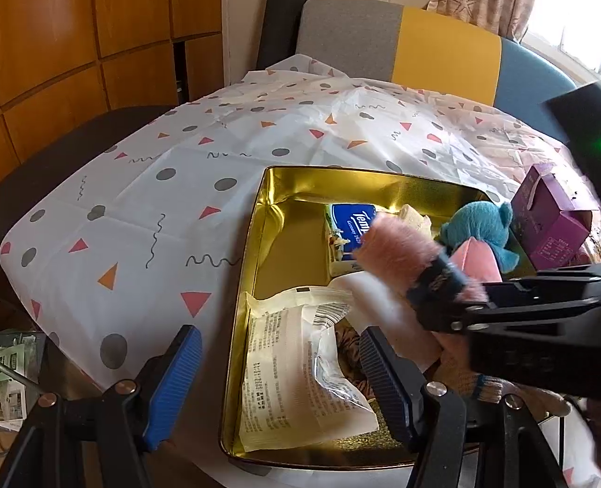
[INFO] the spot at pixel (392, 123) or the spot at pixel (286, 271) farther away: spot at pixel (392, 123)
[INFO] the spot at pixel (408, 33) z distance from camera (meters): 0.76
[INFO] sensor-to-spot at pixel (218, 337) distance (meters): 0.21
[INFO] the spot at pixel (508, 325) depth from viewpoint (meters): 0.09
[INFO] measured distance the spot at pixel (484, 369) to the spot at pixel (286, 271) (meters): 0.19
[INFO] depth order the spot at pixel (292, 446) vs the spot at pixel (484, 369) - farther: spot at pixel (292, 446)
